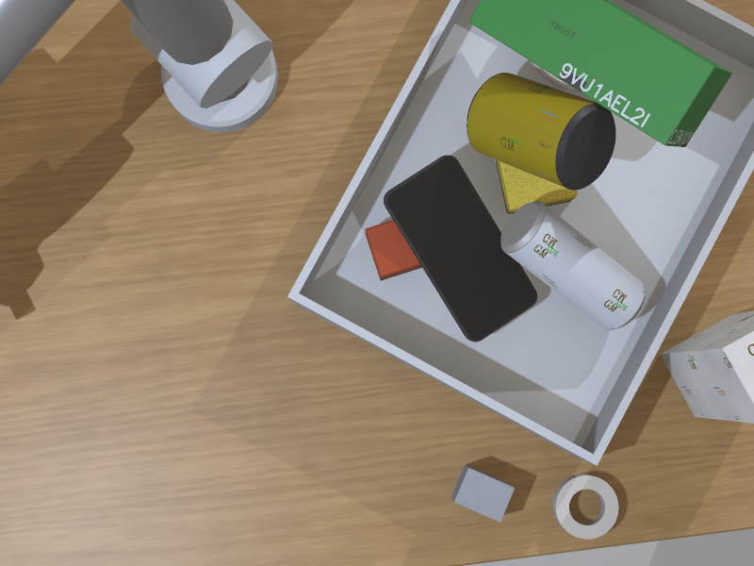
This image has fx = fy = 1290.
[INFO] the box seen at column 611, row 60 depth value: 40.9 inches
[INFO] the can seen at column 541, row 130 camera range: 41.4 inches
[INFO] sensor-to-point at column 590, row 557 distance: 73.0 inches
[INFO] depth of the point at column 470, row 382: 46.2 inches
